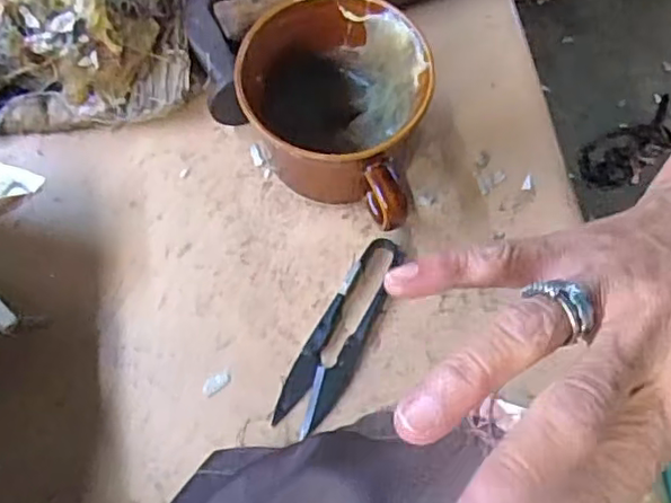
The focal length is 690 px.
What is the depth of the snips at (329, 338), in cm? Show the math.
Endpoints: (390, 239), (277, 427)
Real size ~ 10.4 cm
Size in the image = sqrt((390 - 277)**2 + (427 - 239)**2) = 219 px
Depth = focal length * real size / size in the image = 690 * 10.4 / 219 = 32.8 cm
